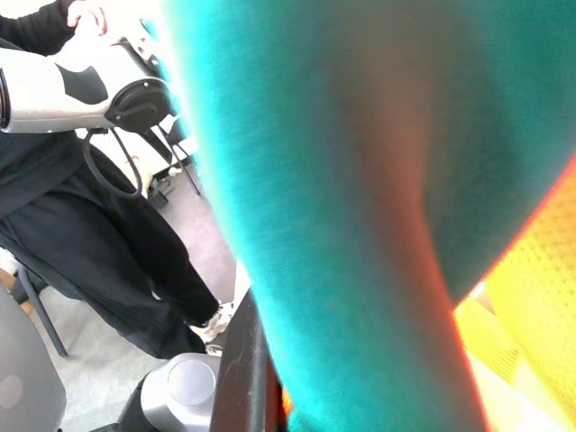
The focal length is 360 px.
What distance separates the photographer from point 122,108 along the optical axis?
1.099 ft

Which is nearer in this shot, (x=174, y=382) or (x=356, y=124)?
(x=356, y=124)

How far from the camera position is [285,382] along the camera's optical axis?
0.208 ft

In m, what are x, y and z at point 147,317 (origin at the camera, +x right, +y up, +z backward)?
(-0.350, -0.251, -0.877)

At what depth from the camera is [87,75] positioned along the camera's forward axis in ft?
1.022

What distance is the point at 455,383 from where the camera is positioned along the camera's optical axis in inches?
2.39

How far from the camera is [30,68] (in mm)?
279

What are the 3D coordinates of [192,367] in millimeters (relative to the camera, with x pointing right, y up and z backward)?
(-107, -170, -395)

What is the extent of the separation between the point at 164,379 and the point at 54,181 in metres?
0.564

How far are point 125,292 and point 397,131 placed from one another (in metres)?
0.908

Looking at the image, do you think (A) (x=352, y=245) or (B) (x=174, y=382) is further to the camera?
(B) (x=174, y=382)

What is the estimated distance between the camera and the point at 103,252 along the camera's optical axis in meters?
0.818

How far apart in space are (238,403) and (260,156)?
0.141 feet

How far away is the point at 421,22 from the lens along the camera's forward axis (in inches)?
2.51

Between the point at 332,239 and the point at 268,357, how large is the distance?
0.086ft

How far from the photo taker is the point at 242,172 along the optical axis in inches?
2.25

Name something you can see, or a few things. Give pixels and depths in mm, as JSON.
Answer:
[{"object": "teal strap", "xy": [361, 179], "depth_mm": 59}]

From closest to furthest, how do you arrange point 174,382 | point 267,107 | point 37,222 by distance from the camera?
point 267,107
point 174,382
point 37,222
